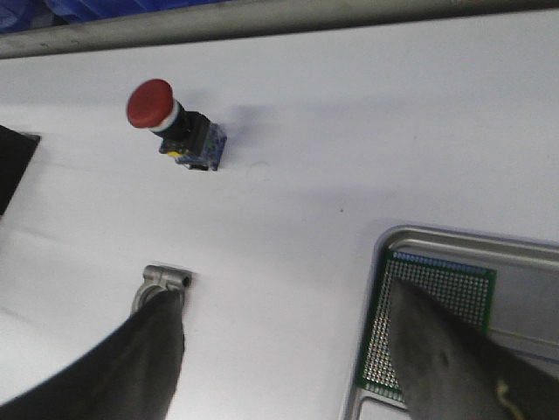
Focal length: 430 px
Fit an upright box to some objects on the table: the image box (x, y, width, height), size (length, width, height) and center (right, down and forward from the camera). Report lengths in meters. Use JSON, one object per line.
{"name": "bottle with red cap", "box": [127, 79, 99, 92], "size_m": [0.038, 0.033, 0.077], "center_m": [-0.075, -0.058, 0.325]}

